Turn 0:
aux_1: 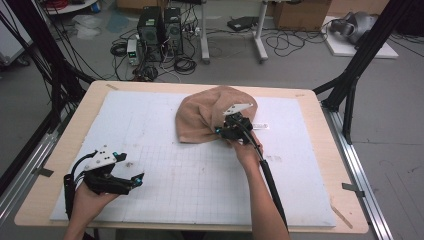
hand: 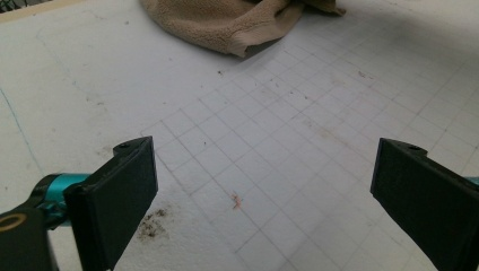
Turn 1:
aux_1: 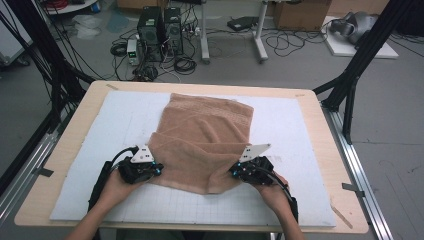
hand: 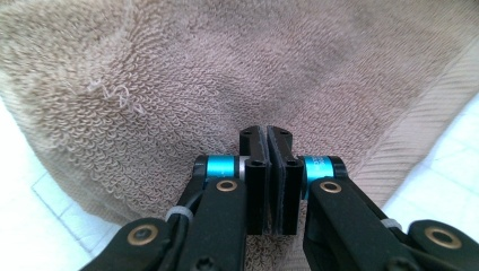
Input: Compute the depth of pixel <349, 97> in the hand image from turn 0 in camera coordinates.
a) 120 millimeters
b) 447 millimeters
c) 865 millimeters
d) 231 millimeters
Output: d
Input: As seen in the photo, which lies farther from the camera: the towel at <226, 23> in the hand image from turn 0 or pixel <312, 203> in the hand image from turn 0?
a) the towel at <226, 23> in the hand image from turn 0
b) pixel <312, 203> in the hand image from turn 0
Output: a
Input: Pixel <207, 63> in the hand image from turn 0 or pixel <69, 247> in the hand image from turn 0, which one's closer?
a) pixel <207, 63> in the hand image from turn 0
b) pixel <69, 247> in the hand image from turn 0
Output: b
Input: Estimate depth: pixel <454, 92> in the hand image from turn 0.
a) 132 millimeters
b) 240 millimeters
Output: b
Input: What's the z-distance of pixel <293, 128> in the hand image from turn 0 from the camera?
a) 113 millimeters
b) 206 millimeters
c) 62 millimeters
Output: b
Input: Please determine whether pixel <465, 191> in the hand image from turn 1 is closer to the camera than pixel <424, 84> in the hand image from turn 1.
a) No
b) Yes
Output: b
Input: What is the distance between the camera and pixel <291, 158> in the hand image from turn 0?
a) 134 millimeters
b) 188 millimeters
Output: b
